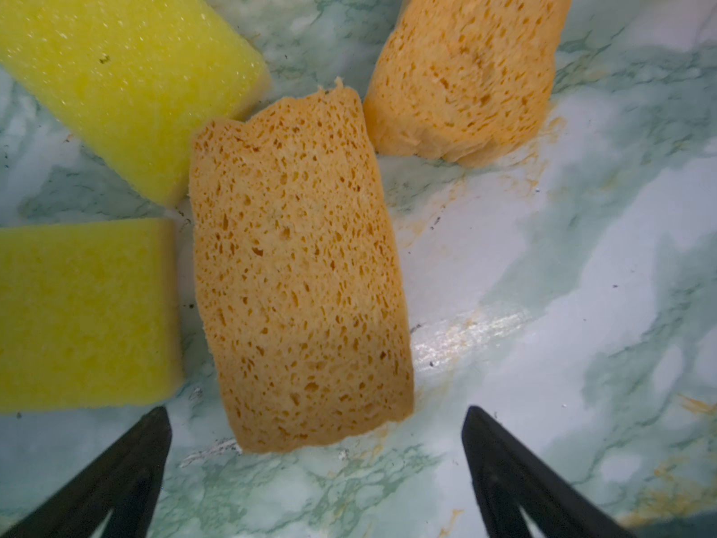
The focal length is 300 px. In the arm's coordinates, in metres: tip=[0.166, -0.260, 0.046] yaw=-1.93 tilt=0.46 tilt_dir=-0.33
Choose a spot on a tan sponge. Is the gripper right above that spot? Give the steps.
Tan sponge: pixel (298, 279)
Going straight down, the gripper lands at: (312, 408)
Offset right in the image ≈ -0.005 m
Offset up in the image ≈ 0.041 m
Image right, in the arm's axes = (cos(yaw), sin(yaw)) = (cos(-1.93), sin(-1.93)) = (-0.352, -0.936)
Image up, in the arm's axes = (-sin(yaw), cos(yaw)) = (0.936, -0.352)
Move = offset right × image right + offset up × image up = -0.005 × (-0.352, -0.936) + 0.041 × (0.936, -0.352) = (0.040, -0.010) m
Target = tip + move = (0.166, -0.260) + (0.040, -0.010) = (0.206, -0.270) m
Length of the move = √(0.040² + (-0.010)²) = 0.041 m
Lined up (within 0.02 m)? 0.041 ≥ 0.02, so no
